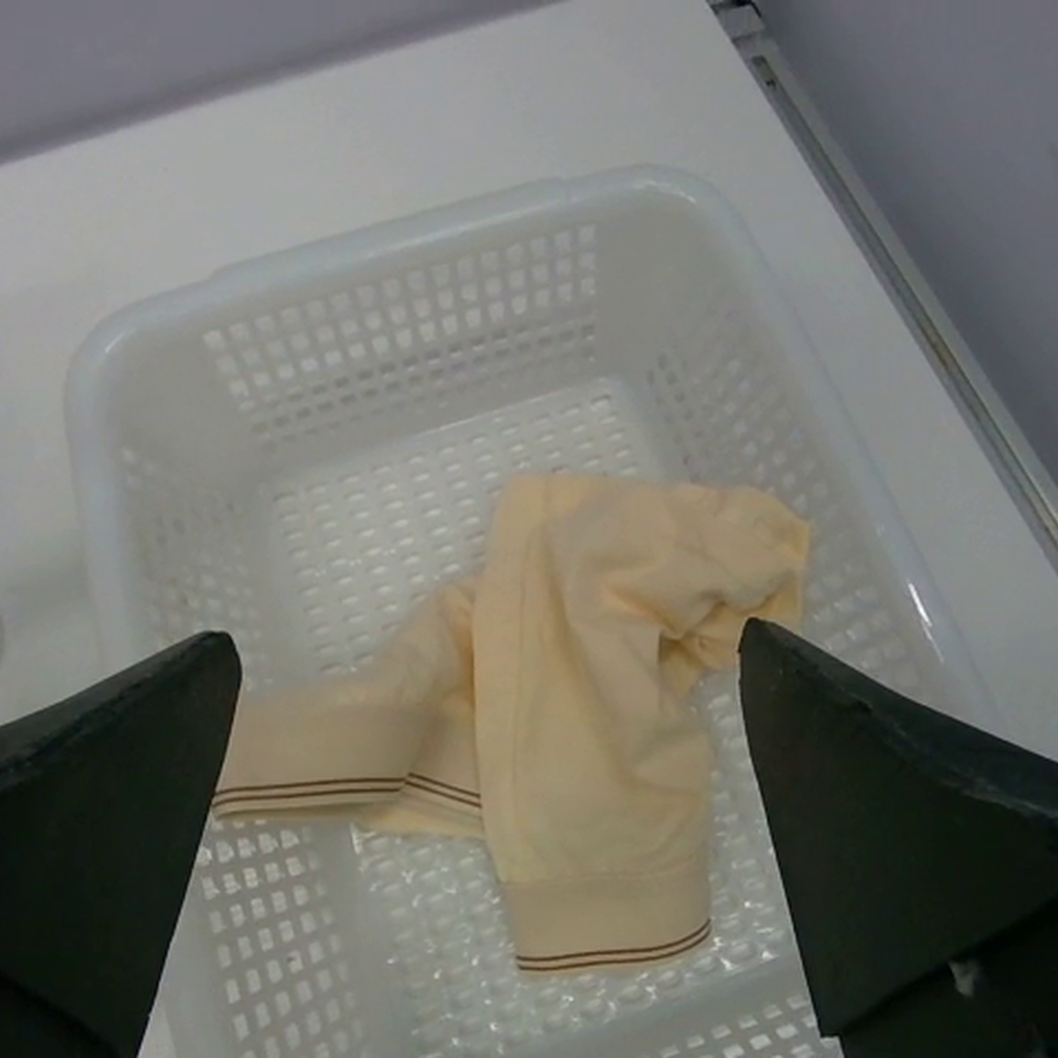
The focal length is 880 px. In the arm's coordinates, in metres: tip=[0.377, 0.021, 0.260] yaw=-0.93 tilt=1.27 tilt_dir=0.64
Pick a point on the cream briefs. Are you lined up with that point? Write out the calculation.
Cream briefs: at (600, 662)
Spot straight below the gripper: (512, 786)
Gap right in the picture ≈ 0.034 m
Gap up in the picture ≈ 0.042 m
Picture right, in the arm's axes = (cos(yaw), sin(yaw)) = (cos(-0.93), sin(-0.93)) = (0.598, -0.802)
Picture up, in the arm's axes = (-sin(yaw), cos(yaw)) = (0.802, 0.598)
Move = gap right * picture right + gap up * picture up = 0.034 * (0.598, -0.802) + 0.042 * (0.802, 0.598) = (0.054, -0.002) m
Goal = tip + move = (0.377, 0.021) + (0.054, -0.002) = (0.431, 0.019) m
Distance to move = sqrt(0.054^2 + (-0.002)^2) = 0.054 m
Lined up (within 0.02 m)? 0.054 >= 0.02, so no
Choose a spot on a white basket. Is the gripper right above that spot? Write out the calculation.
White basket: at (402, 232)
Spot straight below the gripper: (512, 786)
Gap right in the picture ≈ -0.039 m
Gap up in the picture ≈ 0.196 m
Picture right, in the arm's axes = (cos(yaw), sin(yaw)) = (cos(-0.93), sin(-0.93)) = (0.598, -0.802)
Picture up, in the arm's axes = (-sin(yaw), cos(yaw)) = (0.802, 0.598)
Move = gap right * picture right + gap up * picture up = -0.039 * (0.598, -0.802) + 0.196 * (0.802, 0.598) = (0.134, 0.148) m
Goal = tip + move = (0.377, 0.021) + (0.134, 0.148) = (0.511, 0.169) m
Distance to move = sqrt(0.134^2 + 0.148^2) = 0.200 m
Lined up (within 0.02 m)? 0.200 >= 0.02, so no
